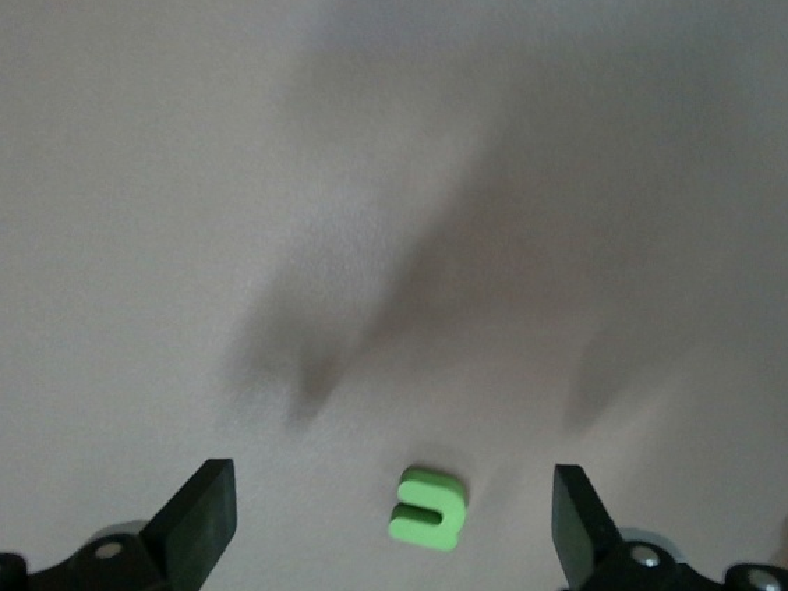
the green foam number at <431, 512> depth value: 18.7 cm.
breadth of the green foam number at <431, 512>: 2.4 cm.
